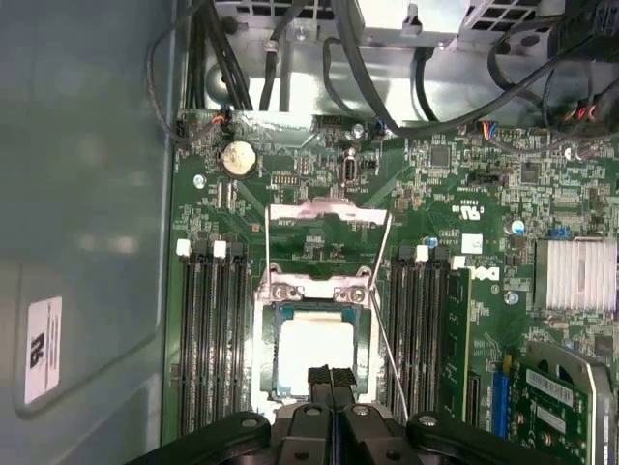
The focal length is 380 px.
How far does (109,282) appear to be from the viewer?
0.539 feet

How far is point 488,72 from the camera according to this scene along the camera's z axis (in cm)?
25.5

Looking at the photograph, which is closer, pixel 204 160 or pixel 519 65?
pixel 204 160

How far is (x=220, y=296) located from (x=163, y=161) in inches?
3.41

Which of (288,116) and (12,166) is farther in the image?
(288,116)

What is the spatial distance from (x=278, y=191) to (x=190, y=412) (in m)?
0.144

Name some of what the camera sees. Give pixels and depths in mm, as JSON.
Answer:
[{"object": "socket", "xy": [269, 329], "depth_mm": 232}]

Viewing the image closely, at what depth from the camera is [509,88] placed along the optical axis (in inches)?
8.97

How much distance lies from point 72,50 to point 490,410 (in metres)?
0.280

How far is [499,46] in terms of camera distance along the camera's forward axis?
255mm

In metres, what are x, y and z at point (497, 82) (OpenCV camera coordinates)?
(0.114, -0.094, 0.230)

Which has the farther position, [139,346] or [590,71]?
[590,71]

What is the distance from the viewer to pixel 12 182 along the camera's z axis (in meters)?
0.102

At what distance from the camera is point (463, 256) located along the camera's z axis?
217 mm

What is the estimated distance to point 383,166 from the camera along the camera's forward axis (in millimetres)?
238

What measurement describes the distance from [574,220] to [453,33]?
0.514 ft

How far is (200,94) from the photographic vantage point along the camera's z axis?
24.7 centimetres

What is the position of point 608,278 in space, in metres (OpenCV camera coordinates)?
(0.185, 0.025, 0.233)
